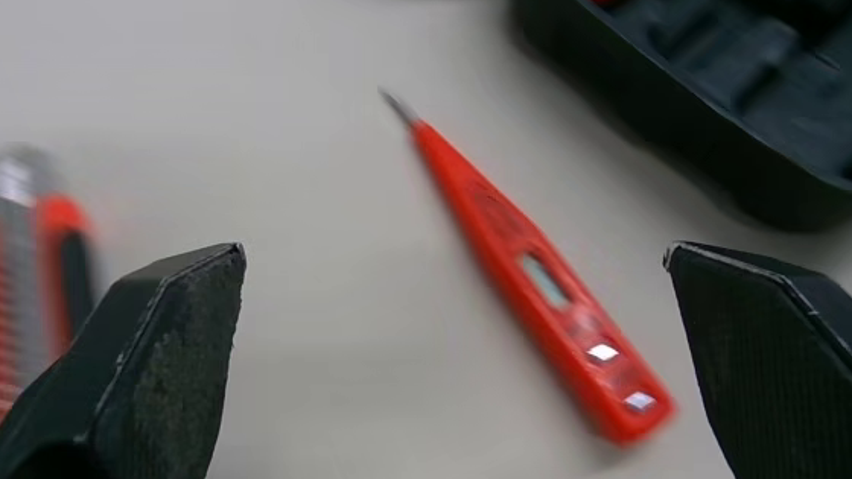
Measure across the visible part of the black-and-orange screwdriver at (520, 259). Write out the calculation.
True size ≈ 2.0 cm
Endpoints: (493, 280), (547, 240)
Size in the image = √((547 − 493)² + (280 − 240)²) = 67 px
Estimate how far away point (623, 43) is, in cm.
19.7
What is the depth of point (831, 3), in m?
0.232
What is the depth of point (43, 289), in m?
0.161
